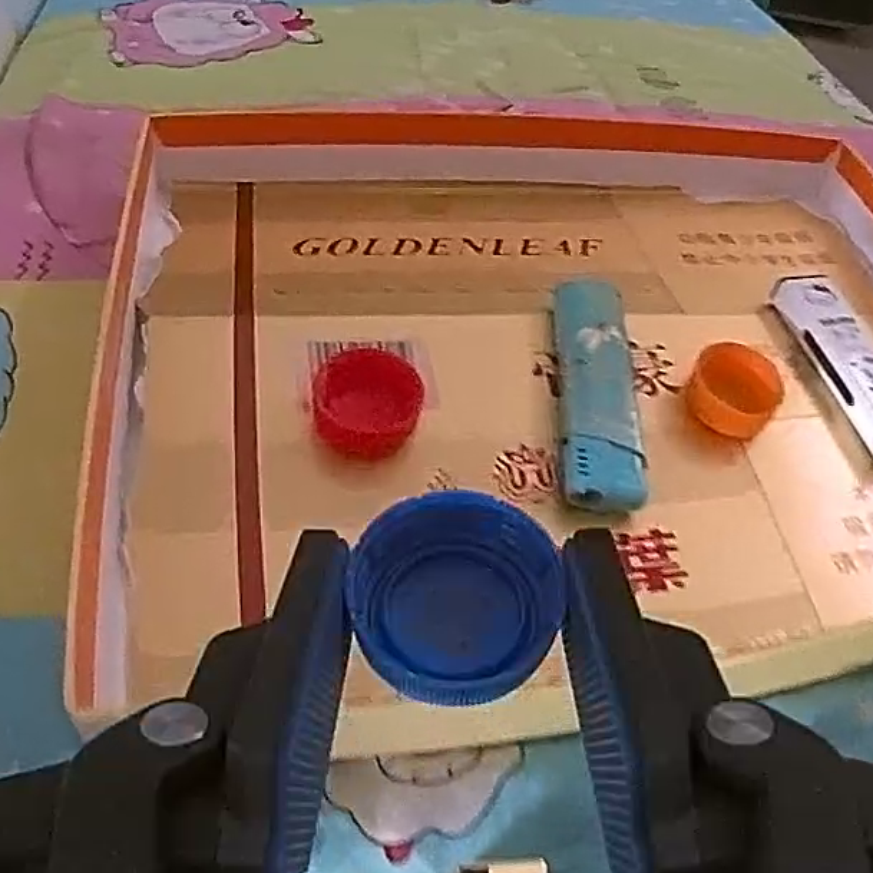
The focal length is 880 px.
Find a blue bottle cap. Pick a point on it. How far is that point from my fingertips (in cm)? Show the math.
Where the fingertips would meet: at (457, 556), depth ≈ 13.1 cm
Blue bottle cap: at (456, 588), depth ≈ 12.5 cm
Forward = object depth − fingertip depth = 12.5 − 13.1 = -0.6 cm
Right of the fingertips ≈ 0.0 cm
Down from the fingertips ≈ 0.3 cm
Total distance = √(forward² + right² + down²) = √((-0.6)² + 0.0² + 0.3²) = 0.7 cm
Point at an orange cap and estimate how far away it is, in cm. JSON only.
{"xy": [736, 387], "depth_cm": 27.2}
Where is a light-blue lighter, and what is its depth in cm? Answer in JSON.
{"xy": [598, 394], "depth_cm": 25.2}
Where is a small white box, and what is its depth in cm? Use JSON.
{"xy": [850, 366], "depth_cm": 28.0}
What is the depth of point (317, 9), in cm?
48.5
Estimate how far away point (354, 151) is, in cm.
33.4
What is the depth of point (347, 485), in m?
0.23
